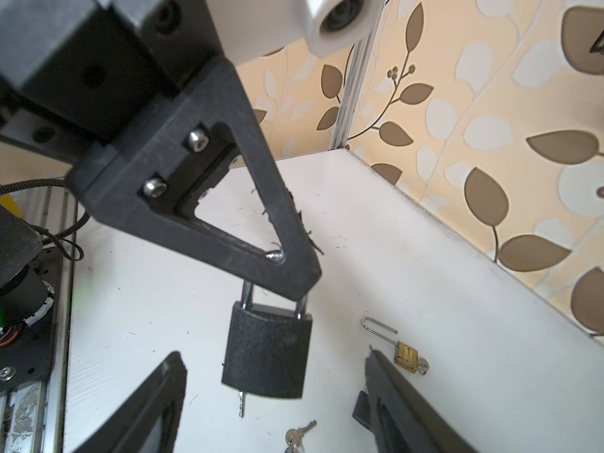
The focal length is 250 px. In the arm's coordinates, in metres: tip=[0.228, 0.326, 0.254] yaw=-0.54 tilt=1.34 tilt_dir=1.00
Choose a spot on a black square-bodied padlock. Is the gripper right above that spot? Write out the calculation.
Black square-bodied padlock: at (265, 353)
Going straight down, the gripper lands at: (273, 365)
Gap right in the picture ≈ -0.003 m
Gap up in the picture ≈ 0.002 m
Picture right, in the arm's axes = (cos(yaw), sin(yaw)) = (cos(-0.54), sin(-0.54)) = (0.858, -0.514)
Picture up, in the arm's axes = (-sin(yaw), cos(yaw)) = (0.514, 0.858)
Move = gap right * picture right + gap up * picture up = -0.003 * (0.858, -0.514) + 0.002 * (0.514, 0.858) = (-0.002, 0.003) m
Goal = tip + move = (0.228, 0.326) + (-0.002, 0.003) = (0.226, 0.329) m
Distance to move = sqrt((-0.002)^2 + 0.003^2) = 0.004 m
Lined up (within 0.02 m)? 0.004 < 0.02, so yes
